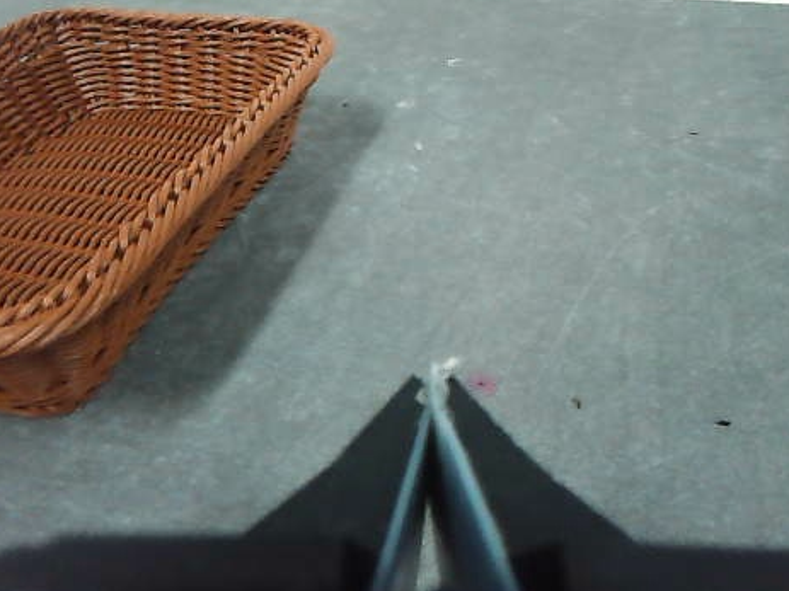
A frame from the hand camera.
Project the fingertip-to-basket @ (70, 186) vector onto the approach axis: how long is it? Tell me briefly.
Still 27.0 cm.
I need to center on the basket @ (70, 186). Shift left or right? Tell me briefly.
From what I can see, left.
